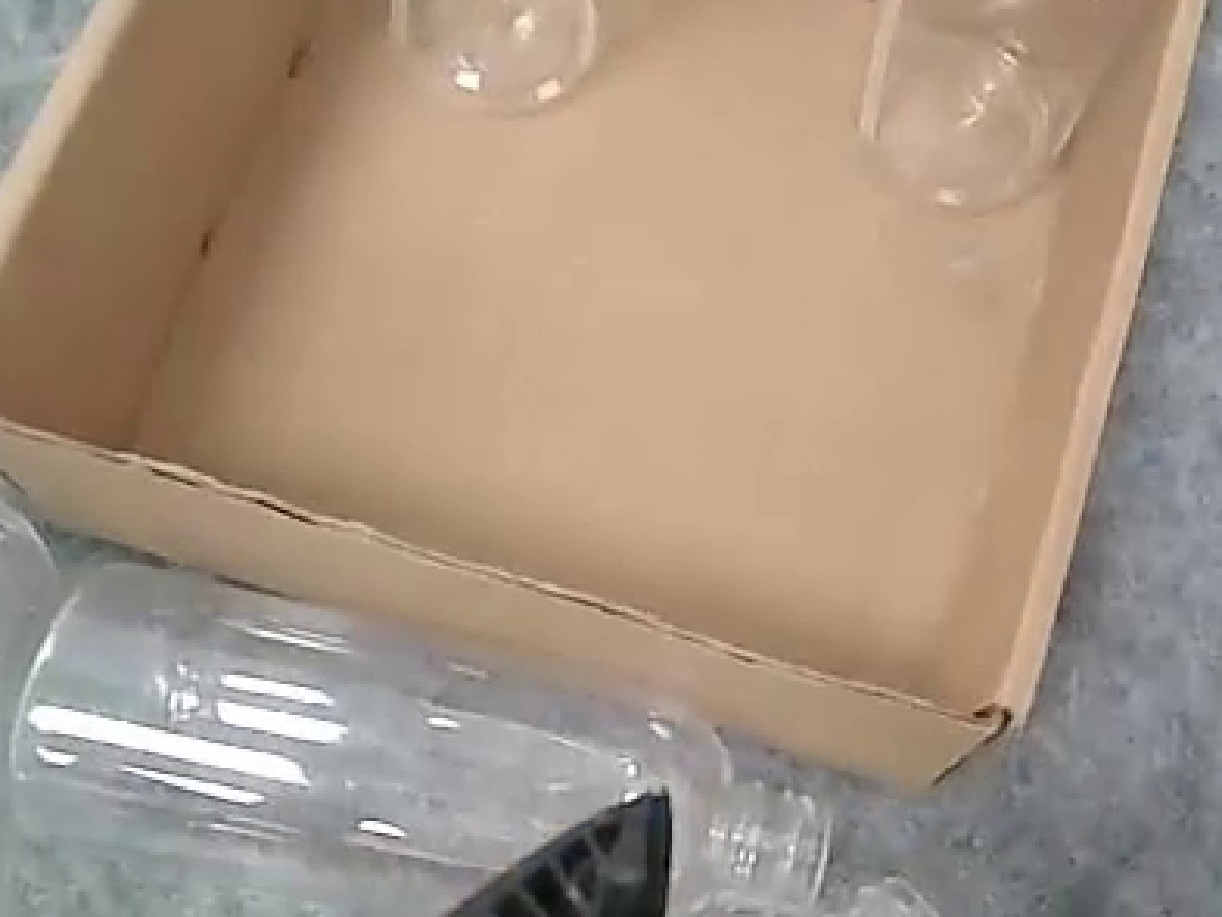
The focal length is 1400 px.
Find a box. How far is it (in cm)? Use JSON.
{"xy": [424, 573], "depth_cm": 20.0}
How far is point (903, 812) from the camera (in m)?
0.23
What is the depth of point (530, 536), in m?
0.24
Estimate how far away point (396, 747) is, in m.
0.23
